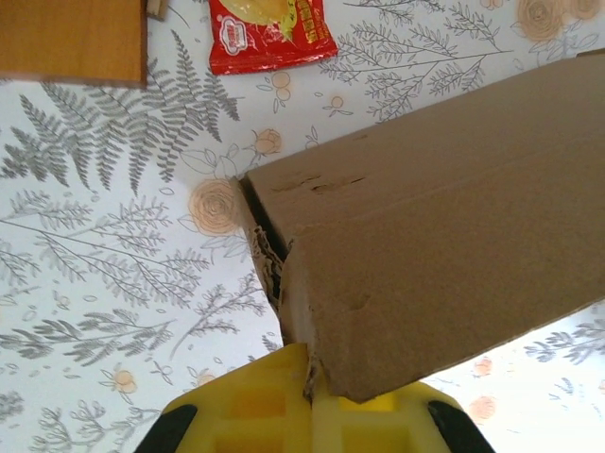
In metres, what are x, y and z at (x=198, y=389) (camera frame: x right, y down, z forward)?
(-0.020, 0.030, 0.068)

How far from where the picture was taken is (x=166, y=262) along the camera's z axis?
0.257m

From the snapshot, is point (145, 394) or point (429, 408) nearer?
point (429, 408)

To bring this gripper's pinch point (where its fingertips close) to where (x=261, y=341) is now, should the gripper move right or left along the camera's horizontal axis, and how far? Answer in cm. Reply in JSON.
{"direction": "left", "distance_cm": 3.5}

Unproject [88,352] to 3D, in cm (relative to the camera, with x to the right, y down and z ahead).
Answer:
(-15.1, 8.7, 25.3)

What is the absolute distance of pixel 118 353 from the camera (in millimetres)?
257

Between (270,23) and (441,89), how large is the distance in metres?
0.136

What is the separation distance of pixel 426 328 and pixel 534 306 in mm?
26

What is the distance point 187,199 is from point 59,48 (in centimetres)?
11.6

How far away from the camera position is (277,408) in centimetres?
7.3

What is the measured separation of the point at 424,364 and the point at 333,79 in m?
0.233

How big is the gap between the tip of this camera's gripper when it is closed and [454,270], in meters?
0.043

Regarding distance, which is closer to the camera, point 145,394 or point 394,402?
point 394,402

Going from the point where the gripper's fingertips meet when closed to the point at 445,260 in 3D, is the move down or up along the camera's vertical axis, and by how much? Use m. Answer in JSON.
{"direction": "up", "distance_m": 0.026}

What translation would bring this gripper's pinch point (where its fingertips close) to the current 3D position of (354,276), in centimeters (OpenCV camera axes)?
(1.1, -2.1, 0.2)

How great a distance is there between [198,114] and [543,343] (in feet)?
1.105

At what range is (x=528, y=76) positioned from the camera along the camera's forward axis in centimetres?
26.7

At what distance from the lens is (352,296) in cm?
9.0

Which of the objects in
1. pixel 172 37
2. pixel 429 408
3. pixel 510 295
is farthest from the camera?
pixel 172 37

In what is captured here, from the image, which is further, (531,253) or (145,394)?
(145,394)

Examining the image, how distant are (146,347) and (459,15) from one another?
33.7 centimetres

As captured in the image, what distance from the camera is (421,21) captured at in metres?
0.271

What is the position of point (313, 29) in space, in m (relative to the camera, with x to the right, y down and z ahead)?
(0.005, -0.134, 0.248)

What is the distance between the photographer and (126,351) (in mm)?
257

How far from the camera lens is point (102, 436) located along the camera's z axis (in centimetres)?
26.0

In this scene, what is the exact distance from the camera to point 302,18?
0.249m

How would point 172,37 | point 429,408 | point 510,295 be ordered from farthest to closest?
1. point 172,37
2. point 510,295
3. point 429,408
